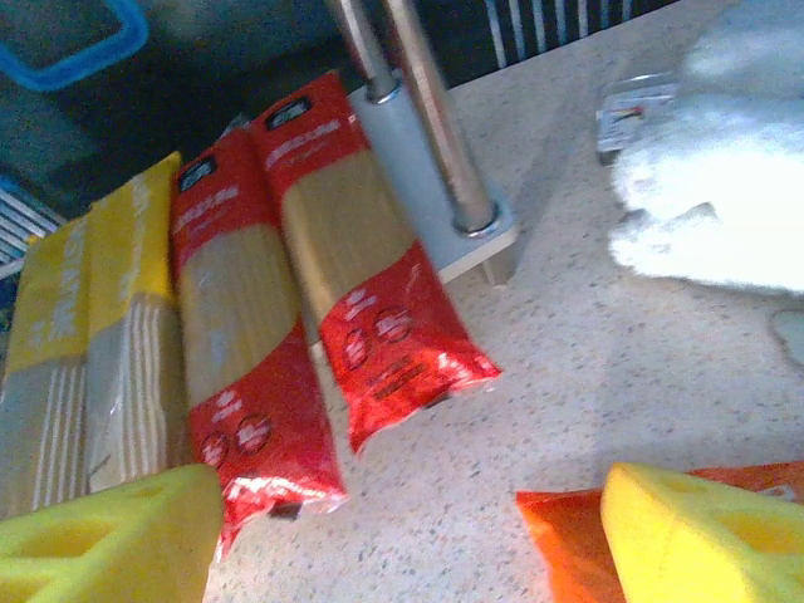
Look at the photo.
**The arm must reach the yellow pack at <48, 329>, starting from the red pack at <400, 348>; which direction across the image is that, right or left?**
left

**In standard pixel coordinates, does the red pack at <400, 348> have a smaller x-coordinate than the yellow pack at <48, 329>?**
no

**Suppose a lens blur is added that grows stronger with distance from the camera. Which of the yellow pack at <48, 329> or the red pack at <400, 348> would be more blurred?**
the yellow pack

